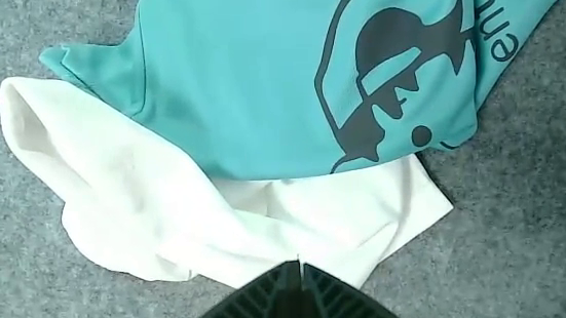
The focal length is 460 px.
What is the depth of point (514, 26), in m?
0.214
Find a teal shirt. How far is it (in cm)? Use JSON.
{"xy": [308, 62], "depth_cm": 21.3}
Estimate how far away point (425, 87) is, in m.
0.206
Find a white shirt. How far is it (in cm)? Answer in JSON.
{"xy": [153, 225], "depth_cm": 20.6}
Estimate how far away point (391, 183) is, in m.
0.226
